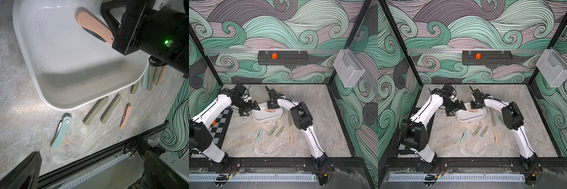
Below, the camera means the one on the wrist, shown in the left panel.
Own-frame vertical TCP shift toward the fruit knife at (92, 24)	Up.
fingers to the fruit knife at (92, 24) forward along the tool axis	17 cm.
